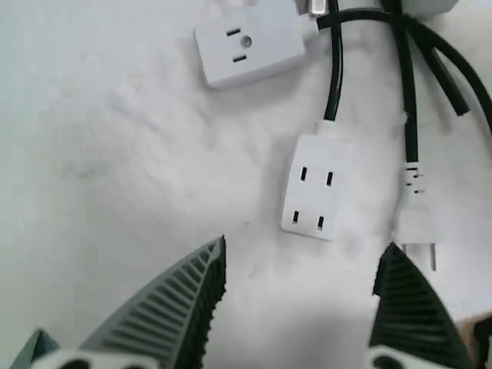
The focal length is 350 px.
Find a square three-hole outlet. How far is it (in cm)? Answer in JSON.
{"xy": [246, 46], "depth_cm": 16.6}
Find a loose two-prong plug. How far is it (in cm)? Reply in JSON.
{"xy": [417, 226], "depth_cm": 17.0}
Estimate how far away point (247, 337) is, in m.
0.207
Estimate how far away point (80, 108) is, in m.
0.213
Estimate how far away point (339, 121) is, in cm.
17.4
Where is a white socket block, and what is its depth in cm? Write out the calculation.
Pixel: (313, 188)
Opposite edges: (303, 234), (330, 121)
Span in pixels = √((330 − 303)² + (234 − 121)²) = 116 px
True span ≈ 5.7 cm
Depth = focal length × true span ÷ span in pixels = 350 × 5.7 ÷ 116 = 17.2 cm
